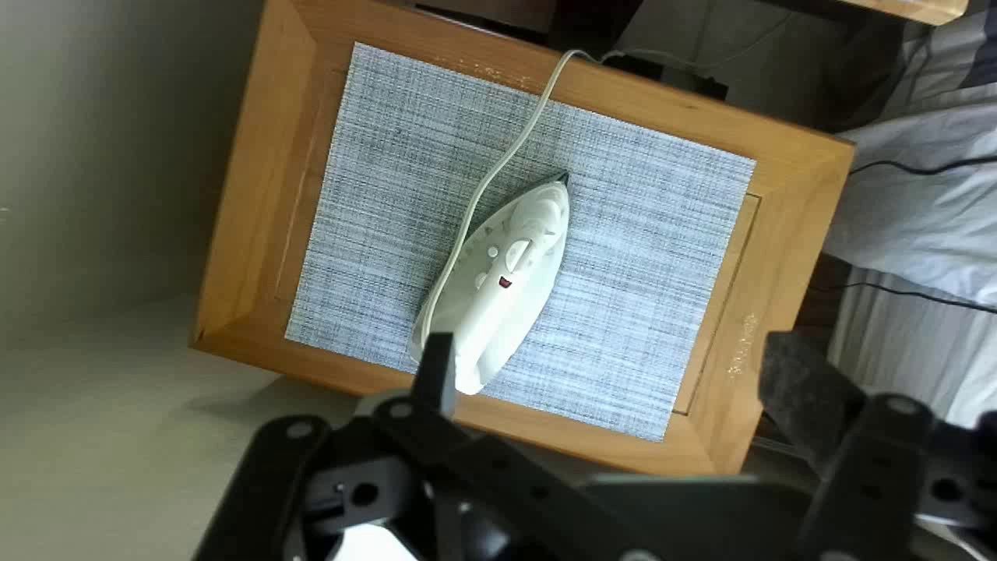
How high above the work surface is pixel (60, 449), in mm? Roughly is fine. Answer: 164 millimetres
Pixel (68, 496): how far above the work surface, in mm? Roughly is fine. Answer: 215 millimetres
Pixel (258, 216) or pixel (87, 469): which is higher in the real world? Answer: pixel (87, 469)
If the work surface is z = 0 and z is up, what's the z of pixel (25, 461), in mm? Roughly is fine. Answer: 186 millimetres
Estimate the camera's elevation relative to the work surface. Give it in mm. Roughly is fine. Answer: 635 millimetres
